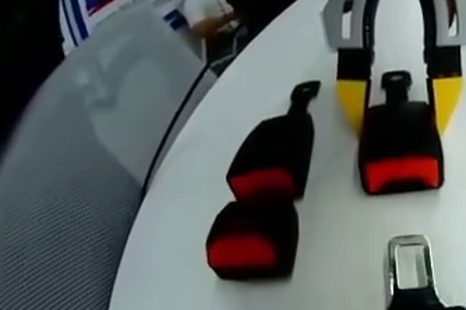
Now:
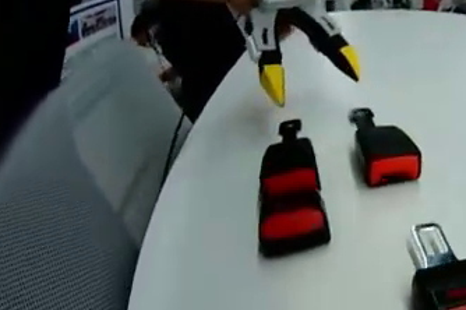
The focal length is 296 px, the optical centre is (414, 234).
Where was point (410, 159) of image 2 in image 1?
[427, 163]
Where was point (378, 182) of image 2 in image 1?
[381, 189]
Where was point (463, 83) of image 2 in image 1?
out of view
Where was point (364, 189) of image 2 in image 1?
[364, 195]
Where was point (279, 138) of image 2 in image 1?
[287, 107]
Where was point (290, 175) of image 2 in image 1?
[261, 174]
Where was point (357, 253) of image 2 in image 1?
[322, 297]
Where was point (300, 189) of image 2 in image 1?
[273, 192]
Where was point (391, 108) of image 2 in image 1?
hidden
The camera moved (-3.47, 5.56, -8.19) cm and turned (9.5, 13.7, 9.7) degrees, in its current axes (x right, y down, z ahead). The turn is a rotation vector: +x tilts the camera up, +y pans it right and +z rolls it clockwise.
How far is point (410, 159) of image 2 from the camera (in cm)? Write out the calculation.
Match in image 1: (427, 163)
Lens distortion: small
Corrected for the turn = (427, 163) rotated by (-9.5, -13.7, -9.7) degrees = (348, 217)
Parallax in x = 348 - 410 = -62 px
Pixels from centre = 348 - 414 = -66 px
Depth = (focal length * move right - pixels from centre * move ahead) / parallax = (296 * (-3.47) - (-66) * (-8.19)) / (-62) = (-1027.12 - 540.54) / (-62) = -1567.66 / (-62) = 25.3 cm
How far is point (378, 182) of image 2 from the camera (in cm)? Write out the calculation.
Match in image 1: (381, 189)
Lens distortion: small
Corrected for the turn = (381, 189) rotated by (-9.5, -13.7, -9.7) degrees = (303, 250)
Parallax in x = 303 - 378 = -75 px
Pixels from centre = 303 - 414 = -111 px
Depth = (focal length * move right - pixels from centre * move ahead) / parallax = (296 * (-3.47) - (-111) * (-8.19)) / (-75) = (-1027.12 - 909.09) / (-75) = -1936.21 / (-75) = 25.8 cm
